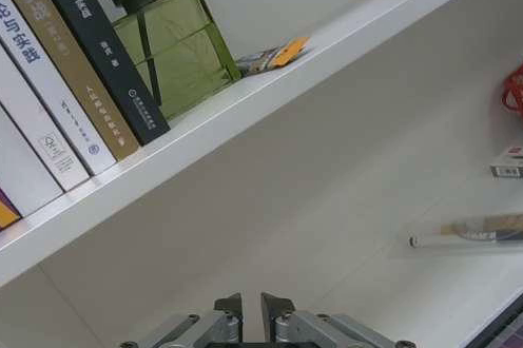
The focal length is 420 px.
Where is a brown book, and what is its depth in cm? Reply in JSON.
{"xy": [104, 116], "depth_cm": 27.8}
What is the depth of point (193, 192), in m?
0.481
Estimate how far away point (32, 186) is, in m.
0.277
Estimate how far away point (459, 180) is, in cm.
61.6
